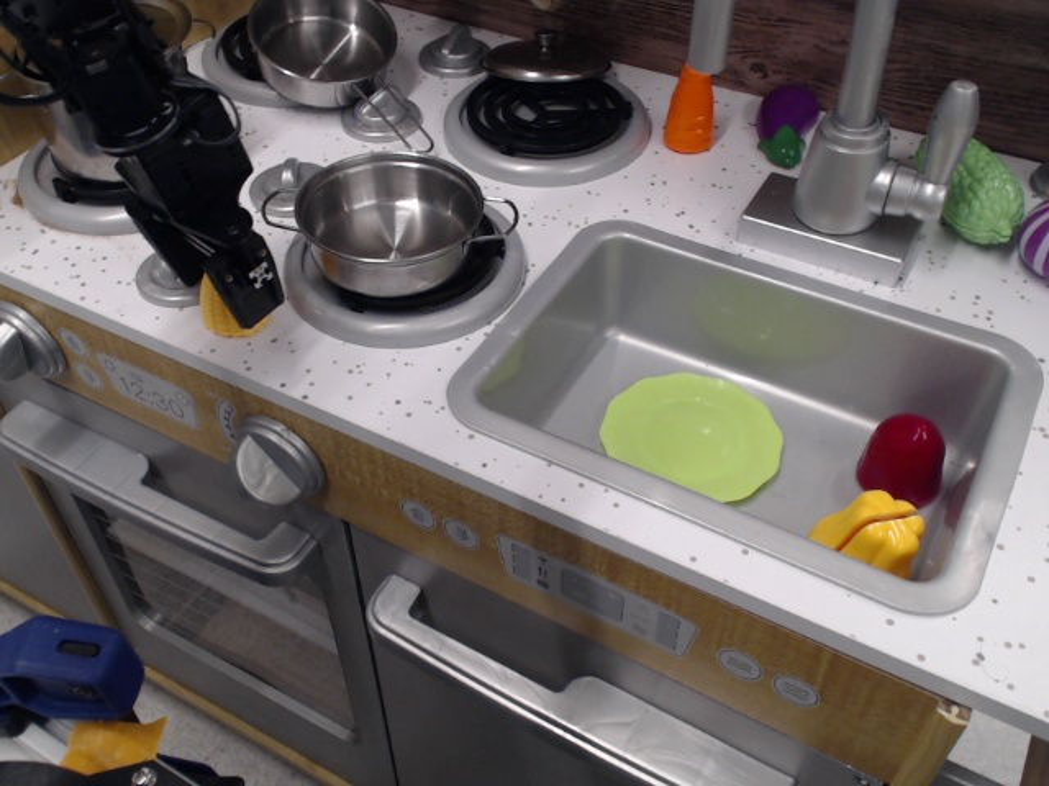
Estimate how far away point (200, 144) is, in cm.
44.8
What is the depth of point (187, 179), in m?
0.451
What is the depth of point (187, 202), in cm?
45.7
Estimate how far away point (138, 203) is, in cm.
49.4
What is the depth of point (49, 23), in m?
0.369
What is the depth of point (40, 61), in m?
0.392
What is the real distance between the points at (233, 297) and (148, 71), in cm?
10.6
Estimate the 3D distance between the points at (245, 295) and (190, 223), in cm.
4.6
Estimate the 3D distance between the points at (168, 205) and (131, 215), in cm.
5.4
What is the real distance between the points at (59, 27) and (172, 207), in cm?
9.5
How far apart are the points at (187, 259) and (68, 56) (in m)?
0.133
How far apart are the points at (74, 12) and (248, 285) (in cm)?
14.2
